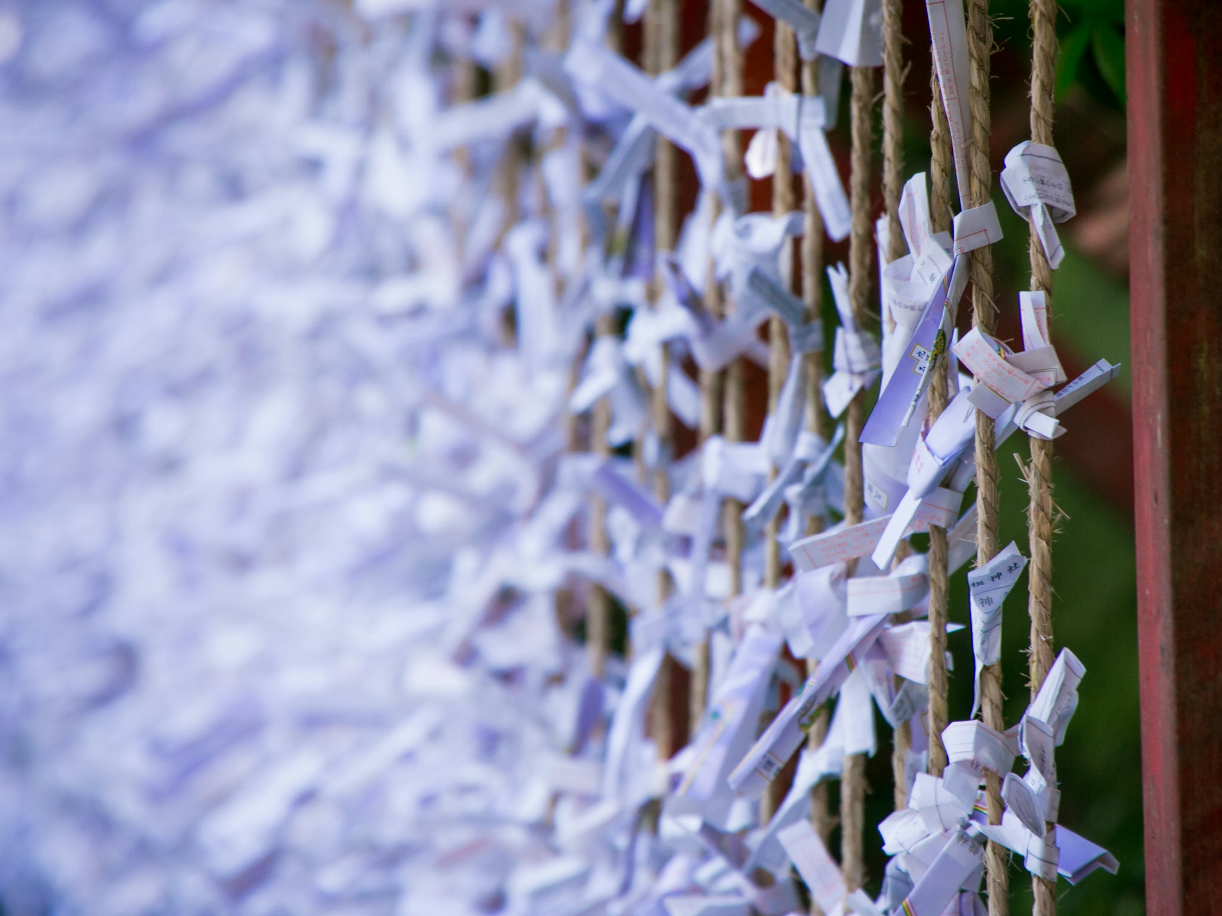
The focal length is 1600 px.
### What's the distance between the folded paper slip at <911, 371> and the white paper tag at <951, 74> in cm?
9.8 centimetres

